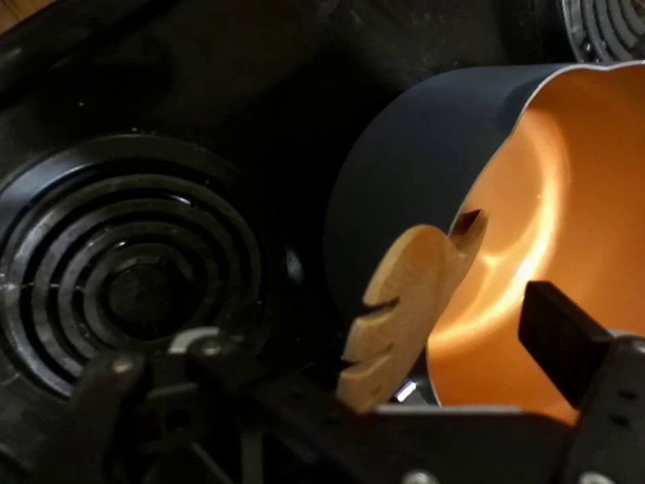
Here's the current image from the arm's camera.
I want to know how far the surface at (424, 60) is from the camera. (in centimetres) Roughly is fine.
33 centimetres

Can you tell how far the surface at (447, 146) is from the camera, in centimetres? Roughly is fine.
24 centimetres

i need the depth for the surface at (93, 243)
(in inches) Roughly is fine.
10 inches

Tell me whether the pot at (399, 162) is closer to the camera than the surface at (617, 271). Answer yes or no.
yes

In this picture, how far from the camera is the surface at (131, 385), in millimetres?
98 millimetres

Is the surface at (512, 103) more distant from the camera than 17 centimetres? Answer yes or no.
yes

